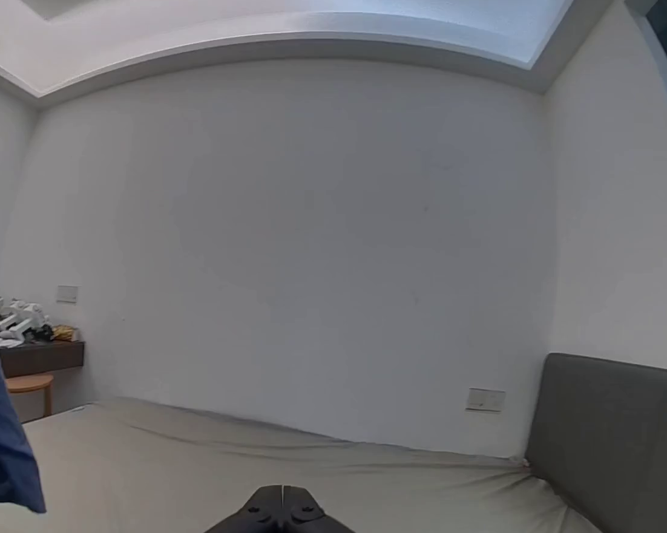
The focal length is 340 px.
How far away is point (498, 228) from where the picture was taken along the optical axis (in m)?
1.46

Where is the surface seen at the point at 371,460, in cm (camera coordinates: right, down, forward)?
(16.0, 69.7, 111.7)

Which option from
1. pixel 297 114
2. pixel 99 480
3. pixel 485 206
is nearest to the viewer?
pixel 99 480

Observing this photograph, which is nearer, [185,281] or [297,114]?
[185,281]

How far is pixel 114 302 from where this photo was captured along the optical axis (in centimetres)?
149.3

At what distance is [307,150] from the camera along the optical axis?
1.57 m

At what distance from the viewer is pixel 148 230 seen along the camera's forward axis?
154.7 cm

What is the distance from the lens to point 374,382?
1370 mm

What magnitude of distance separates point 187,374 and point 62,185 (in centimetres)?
145.3

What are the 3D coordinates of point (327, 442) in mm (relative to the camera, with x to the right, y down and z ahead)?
(-12, 697, 1245)

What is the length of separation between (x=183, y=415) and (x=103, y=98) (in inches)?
78.40

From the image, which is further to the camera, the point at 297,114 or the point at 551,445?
the point at 297,114

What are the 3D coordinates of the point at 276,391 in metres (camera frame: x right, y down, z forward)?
(-0.238, 0.529, 1.380)

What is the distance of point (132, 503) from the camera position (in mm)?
577

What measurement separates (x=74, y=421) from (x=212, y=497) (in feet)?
2.37

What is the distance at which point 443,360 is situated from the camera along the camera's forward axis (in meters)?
1.37

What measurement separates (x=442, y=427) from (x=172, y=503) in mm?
1119

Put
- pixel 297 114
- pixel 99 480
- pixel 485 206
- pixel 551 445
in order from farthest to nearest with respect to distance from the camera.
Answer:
pixel 297 114
pixel 485 206
pixel 551 445
pixel 99 480

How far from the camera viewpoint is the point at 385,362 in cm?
138.4

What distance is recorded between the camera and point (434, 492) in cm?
89.8

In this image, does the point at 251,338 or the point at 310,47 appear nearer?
the point at 251,338

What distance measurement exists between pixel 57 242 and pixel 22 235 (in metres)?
0.41

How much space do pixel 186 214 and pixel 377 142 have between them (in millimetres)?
953
